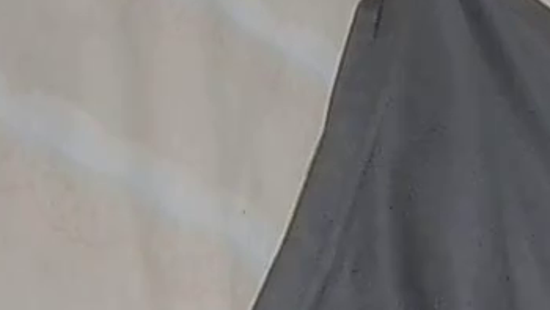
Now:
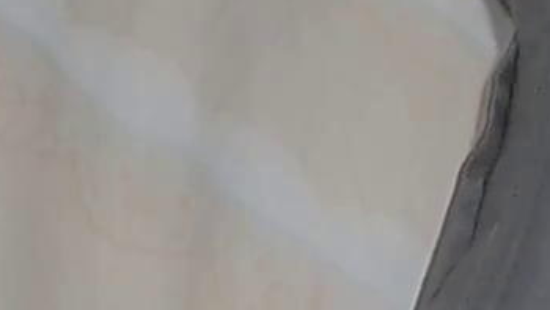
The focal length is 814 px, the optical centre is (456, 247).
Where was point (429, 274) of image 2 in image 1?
[342, 65]
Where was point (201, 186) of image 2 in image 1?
[212, 15]
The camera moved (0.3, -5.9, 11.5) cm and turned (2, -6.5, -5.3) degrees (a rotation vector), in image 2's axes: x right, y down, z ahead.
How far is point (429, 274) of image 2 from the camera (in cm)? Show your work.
In image 1: (342, 65)
Lens distortion: small
Without the rotation = (342, 65) rotated by (-2, 6.5, 5.3) degrees = (451, 91)
Parallax in y = 91 - 274 = -183 px
Pixels from centre = 91 - 247 = -156 px
Depth = (focal length * move down - pixels from centre * move ahead) / parallax = (814 * (-5.9) - (-156) * 11.5) / (-183) = (-4802.6 - (-1794)) / (-183) = -3008.6 / (-183) = 16.4 cm
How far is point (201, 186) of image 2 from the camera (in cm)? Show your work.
In image 1: (212, 15)
Lens distortion: too large to triangulate
Depth by eye: about 13.8 cm
